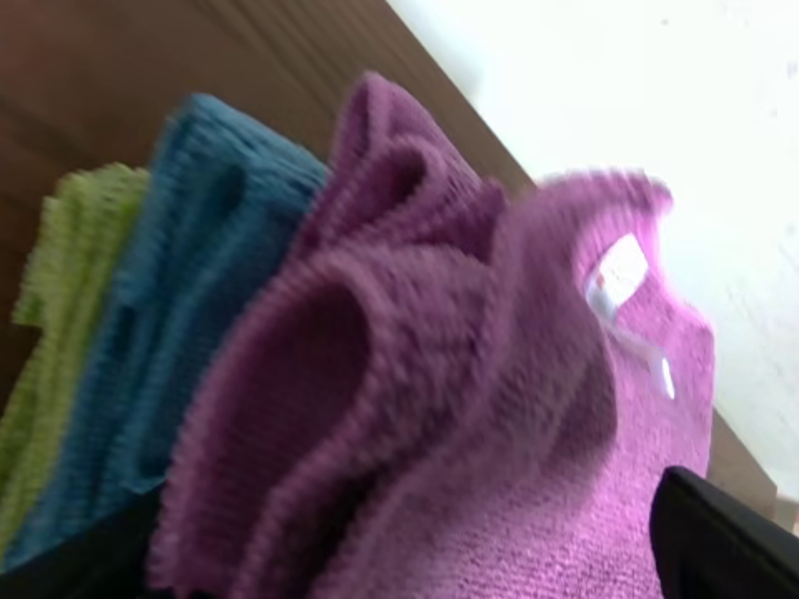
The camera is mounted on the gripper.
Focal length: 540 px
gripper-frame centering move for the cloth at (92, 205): Left 74mm, up 40mm.
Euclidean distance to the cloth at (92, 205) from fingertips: 94mm.
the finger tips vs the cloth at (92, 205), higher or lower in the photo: Lower.
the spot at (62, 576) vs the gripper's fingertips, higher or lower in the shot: Lower.
